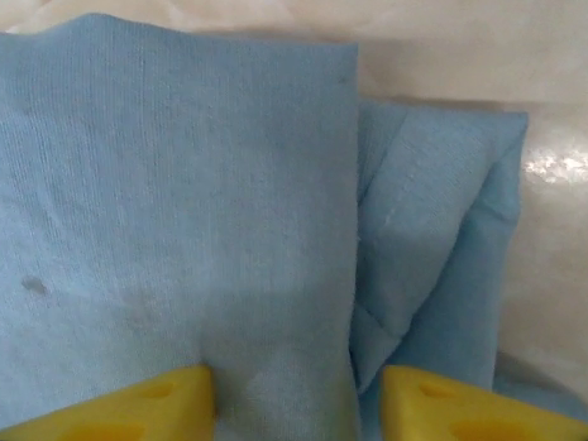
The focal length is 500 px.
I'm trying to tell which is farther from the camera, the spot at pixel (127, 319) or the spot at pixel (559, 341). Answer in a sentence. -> That's the spot at pixel (559, 341).
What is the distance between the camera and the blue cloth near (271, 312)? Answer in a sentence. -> That's 8.8cm.
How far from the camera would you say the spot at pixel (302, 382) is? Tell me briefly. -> 9.0cm or so.
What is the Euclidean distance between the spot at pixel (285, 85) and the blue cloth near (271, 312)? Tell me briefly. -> Around 4.0cm, point to point.
